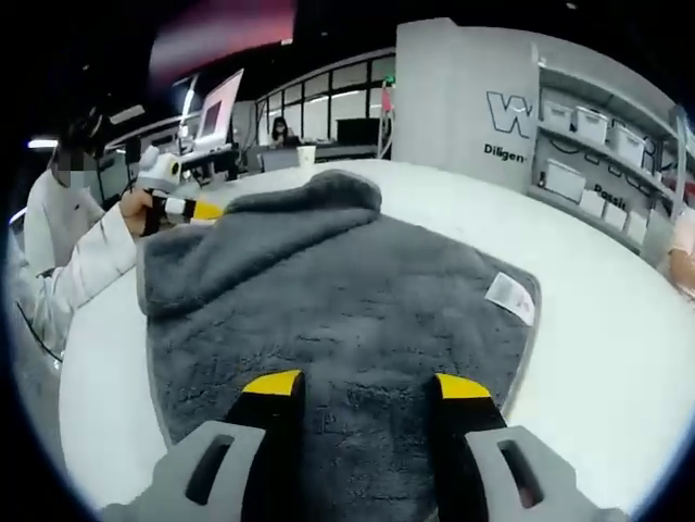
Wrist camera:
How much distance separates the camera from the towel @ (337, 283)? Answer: roughly 19.1cm
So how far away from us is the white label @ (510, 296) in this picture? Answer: roughly 17.0cm
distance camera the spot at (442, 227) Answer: roughly 32.0cm
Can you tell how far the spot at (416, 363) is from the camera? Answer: roughly 12.7cm
